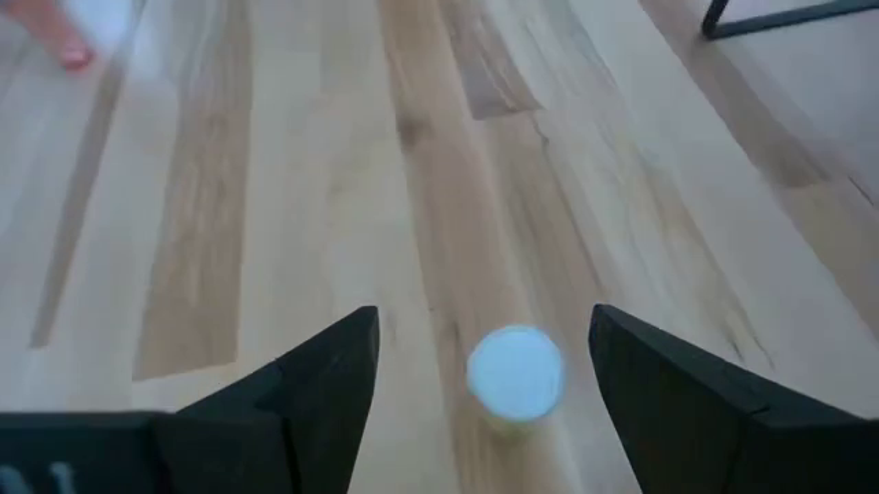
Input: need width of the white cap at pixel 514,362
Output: 2.6 cm.
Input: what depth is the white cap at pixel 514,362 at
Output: 12.3 cm.
